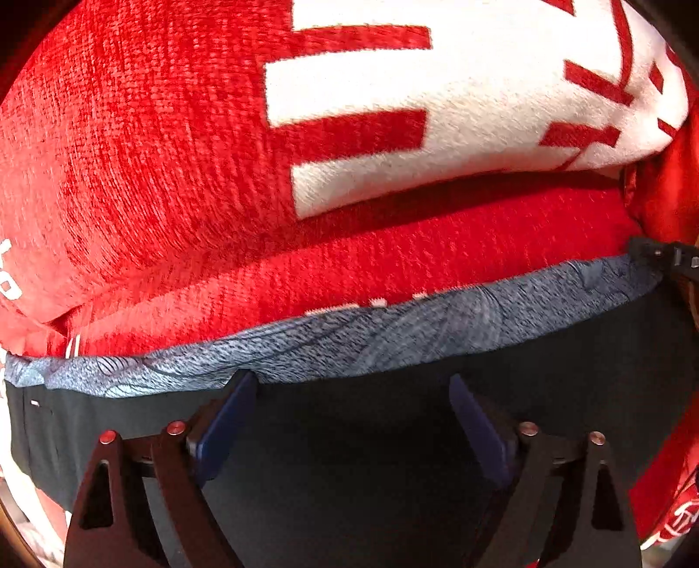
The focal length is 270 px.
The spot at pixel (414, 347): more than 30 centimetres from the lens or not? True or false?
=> False
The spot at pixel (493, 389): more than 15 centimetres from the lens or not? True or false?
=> False
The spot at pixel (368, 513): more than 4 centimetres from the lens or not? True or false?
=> True
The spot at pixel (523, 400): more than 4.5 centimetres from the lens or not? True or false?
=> True
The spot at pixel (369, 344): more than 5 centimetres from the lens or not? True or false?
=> True
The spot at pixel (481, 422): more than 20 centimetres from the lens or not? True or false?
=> False
